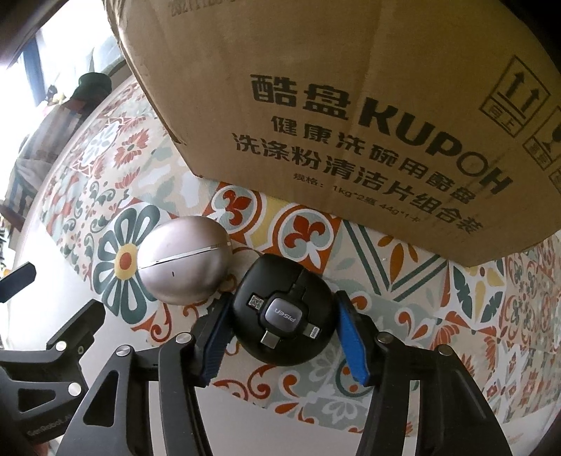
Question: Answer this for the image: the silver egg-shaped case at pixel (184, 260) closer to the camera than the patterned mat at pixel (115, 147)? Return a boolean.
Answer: true

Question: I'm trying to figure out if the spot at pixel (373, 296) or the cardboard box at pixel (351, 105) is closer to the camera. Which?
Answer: cardboard box at pixel (351, 105)

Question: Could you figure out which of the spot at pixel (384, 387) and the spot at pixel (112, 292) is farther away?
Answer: spot at pixel (112, 292)

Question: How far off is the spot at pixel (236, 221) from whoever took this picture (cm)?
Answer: 14.2

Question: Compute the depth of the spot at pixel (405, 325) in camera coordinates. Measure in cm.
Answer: 11.6

